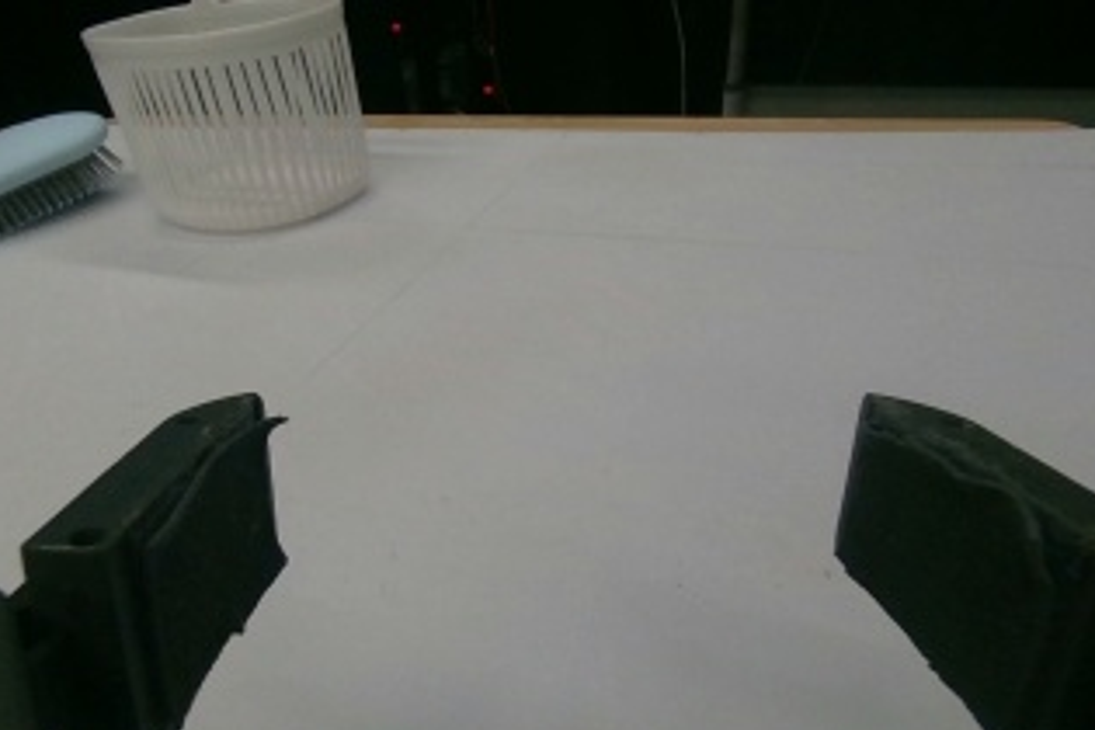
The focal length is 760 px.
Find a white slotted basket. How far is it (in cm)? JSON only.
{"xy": [224, 74], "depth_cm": 33.2}
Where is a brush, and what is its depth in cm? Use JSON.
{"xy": [19, 175], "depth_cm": 41.1}
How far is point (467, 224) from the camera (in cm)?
36.1
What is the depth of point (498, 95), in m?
1.917
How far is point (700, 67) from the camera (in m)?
1.588
